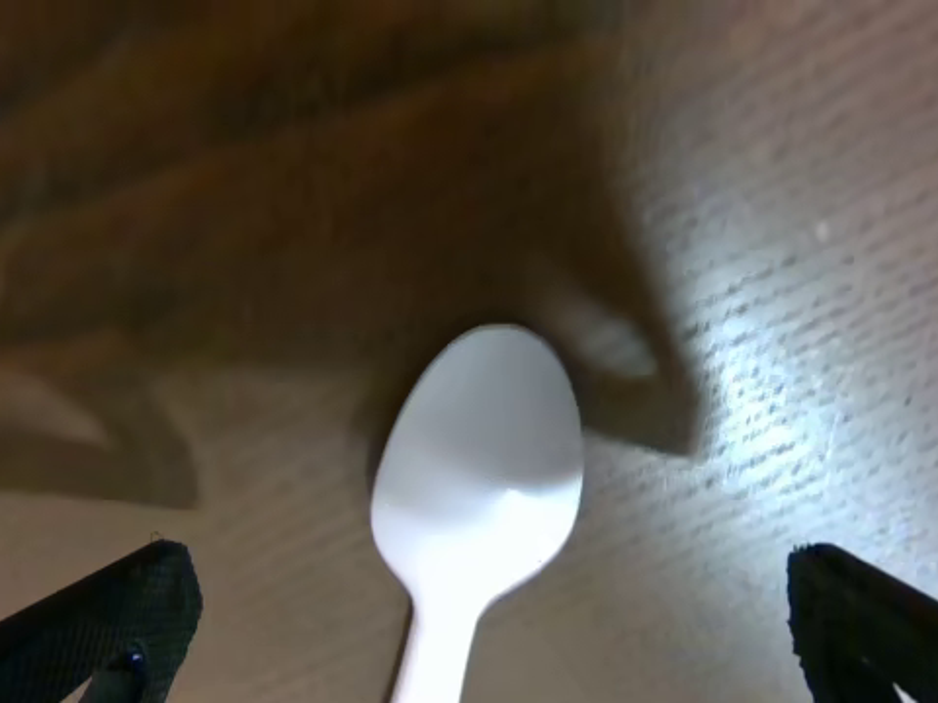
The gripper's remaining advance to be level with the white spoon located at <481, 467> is 1.4 centimetres.
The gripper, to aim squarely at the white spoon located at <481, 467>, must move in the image up.
